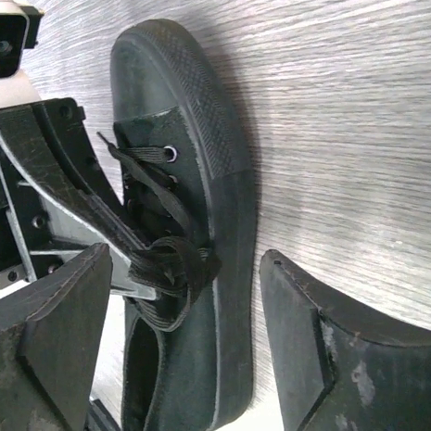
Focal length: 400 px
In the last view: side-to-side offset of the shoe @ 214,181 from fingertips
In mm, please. Right: 14 millimetres.
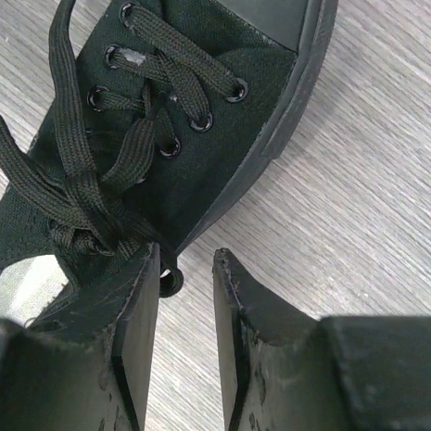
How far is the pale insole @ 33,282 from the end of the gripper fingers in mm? 65 millimetres.
